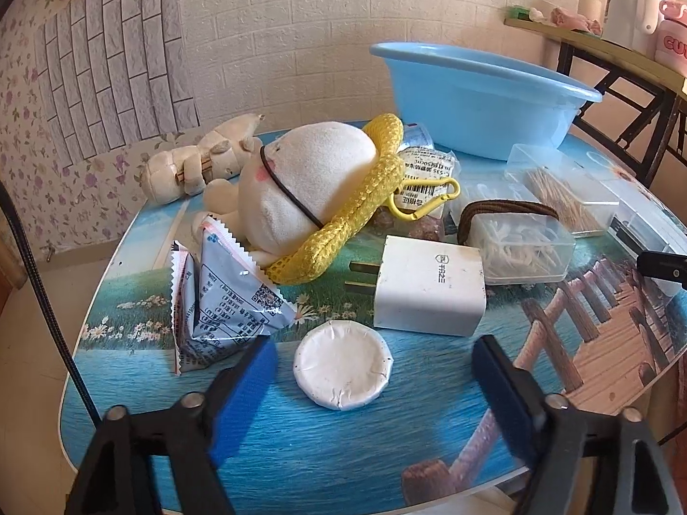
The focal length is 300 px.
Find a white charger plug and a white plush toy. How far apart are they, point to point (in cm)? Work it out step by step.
White charger plug: at (431, 285), depth ≈ 11.5 cm
White plush toy: at (303, 185), depth ≈ 12.1 cm
Gap across the image ≈ 6.7 cm
Depth gap = 12.1 - 11.5 = 0.6 cm
Distance = √(gap across the image² + depth gap²) = √(6.7² + 0.6²) = 6.7 cm
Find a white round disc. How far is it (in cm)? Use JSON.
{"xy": [343, 364], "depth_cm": 10.8}
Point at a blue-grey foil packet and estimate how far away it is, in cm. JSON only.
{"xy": [226, 296], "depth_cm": 11.3}
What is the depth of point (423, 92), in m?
0.226
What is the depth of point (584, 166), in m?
0.277
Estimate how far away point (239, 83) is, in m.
0.630
